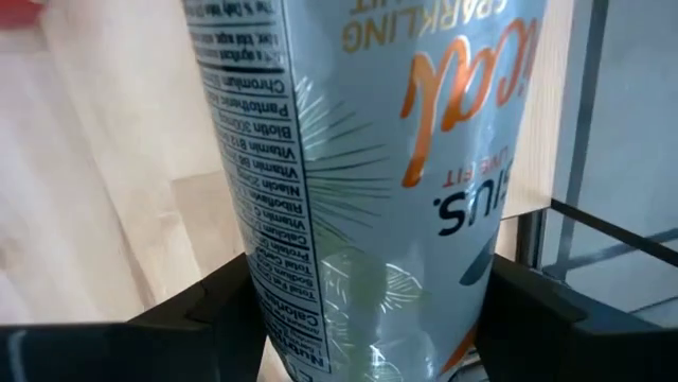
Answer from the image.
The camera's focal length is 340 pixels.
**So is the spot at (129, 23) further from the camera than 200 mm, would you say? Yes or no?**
Yes

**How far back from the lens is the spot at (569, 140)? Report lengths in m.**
1.442 m

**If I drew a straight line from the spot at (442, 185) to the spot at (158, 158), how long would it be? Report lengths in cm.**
26.6 cm

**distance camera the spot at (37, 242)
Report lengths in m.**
0.265 m

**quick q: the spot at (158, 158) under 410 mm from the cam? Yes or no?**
Yes

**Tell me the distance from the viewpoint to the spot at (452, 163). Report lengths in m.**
0.056 m

